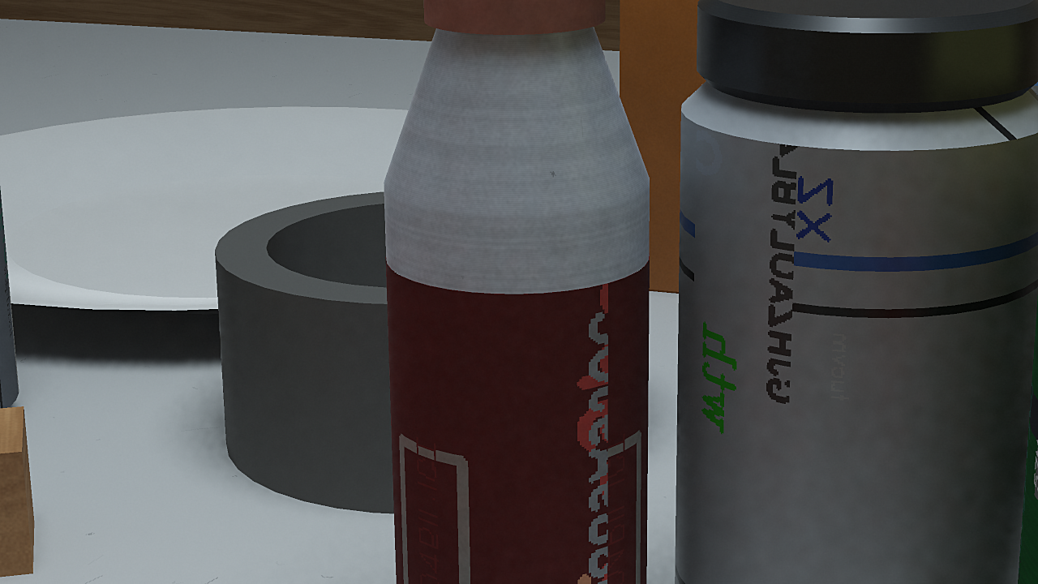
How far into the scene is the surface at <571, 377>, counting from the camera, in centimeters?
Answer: 32.0 cm.
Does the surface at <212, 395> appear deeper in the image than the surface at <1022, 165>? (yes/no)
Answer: Yes.
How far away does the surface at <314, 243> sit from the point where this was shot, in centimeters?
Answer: 48.4 cm.
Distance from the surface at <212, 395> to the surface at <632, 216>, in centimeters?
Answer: 20.7 cm.
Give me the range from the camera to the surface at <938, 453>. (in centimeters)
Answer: 32.2 cm.
